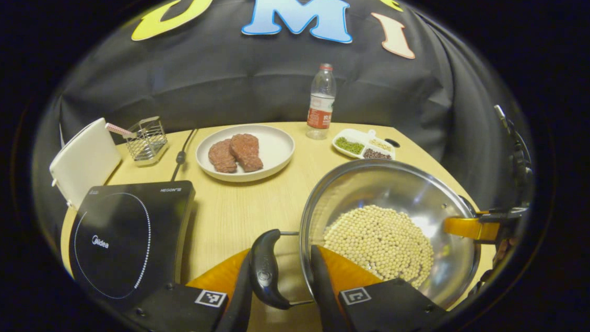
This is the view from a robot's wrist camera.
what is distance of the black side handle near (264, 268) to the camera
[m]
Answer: approximately 0.095 meters
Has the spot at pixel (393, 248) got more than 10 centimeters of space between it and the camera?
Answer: yes
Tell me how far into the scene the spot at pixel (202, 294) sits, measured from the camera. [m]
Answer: approximately 0.052 meters
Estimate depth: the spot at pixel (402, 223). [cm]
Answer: approximately 21.5 centimeters
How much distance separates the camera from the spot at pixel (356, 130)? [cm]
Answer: approximately 47.1 centimeters
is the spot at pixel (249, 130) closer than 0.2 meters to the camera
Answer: no
